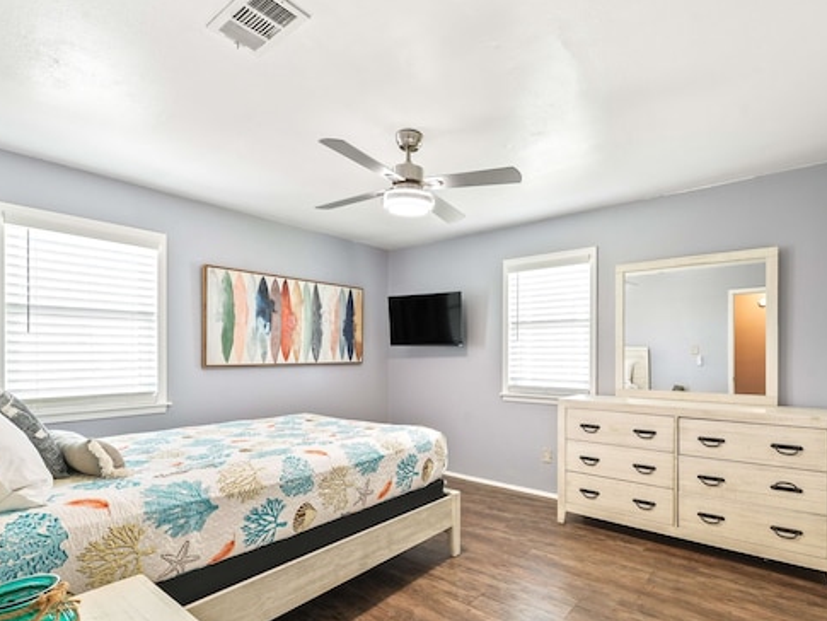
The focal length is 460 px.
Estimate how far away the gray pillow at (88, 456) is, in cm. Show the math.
Opposite edges: (54, 442), (125, 463)
Real span ≈ 28.7 cm
Apparent span = sqrt((125 - 54)^2 + (463 - 442)^2) = 74 px
Depth = focal length * real span / apparent span = 460 * 28.7 / 74 = 178.4 cm
